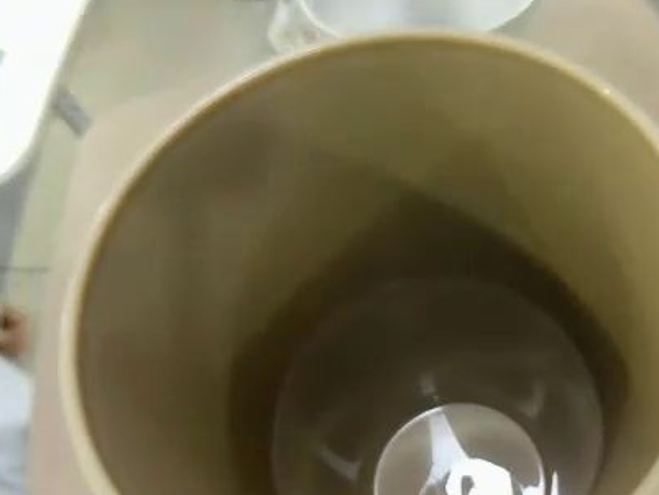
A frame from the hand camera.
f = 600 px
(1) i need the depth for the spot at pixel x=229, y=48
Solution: The spot at pixel x=229, y=48 sits about 2.044m away.
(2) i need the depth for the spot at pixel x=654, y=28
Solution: The spot at pixel x=654, y=28 sits about 0.472m away.
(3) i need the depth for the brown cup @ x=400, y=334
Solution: The brown cup @ x=400, y=334 sits about 0.160m away.
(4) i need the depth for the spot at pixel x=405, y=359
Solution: The spot at pixel x=405, y=359 sits about 0.161m away.
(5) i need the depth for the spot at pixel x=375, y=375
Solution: The spot at pixel x=375, y=375 sits about 0.160m away.
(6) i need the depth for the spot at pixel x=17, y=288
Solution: The spot at pixel x=17, y=288 sits about 1.695m away.
